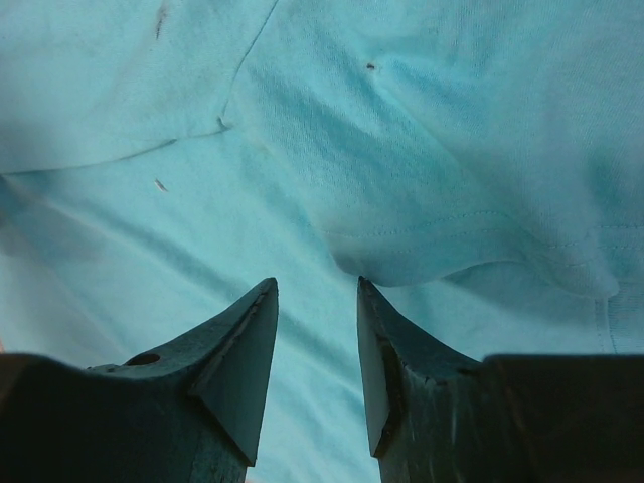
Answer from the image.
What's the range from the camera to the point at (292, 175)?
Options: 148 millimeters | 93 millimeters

148 millimeters

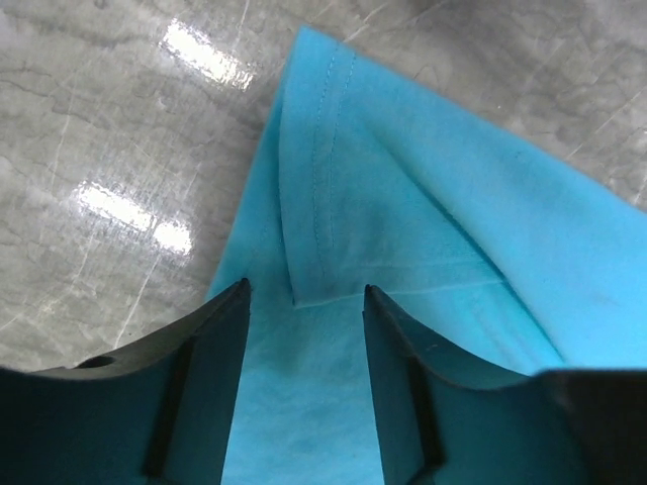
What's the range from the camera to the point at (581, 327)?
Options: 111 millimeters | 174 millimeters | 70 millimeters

174 millimeters

